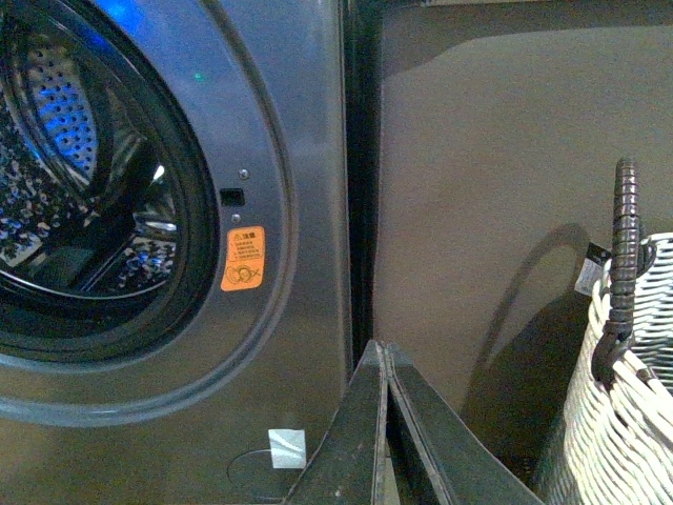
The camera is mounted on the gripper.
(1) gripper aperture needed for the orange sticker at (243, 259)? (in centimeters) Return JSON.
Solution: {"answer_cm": 3}
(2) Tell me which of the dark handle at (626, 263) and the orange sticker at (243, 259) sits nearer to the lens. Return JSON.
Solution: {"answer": "dark handle"}
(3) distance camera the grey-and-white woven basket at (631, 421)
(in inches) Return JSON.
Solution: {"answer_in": 8}
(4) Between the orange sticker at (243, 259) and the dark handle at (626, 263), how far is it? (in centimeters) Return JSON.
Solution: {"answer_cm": 27}
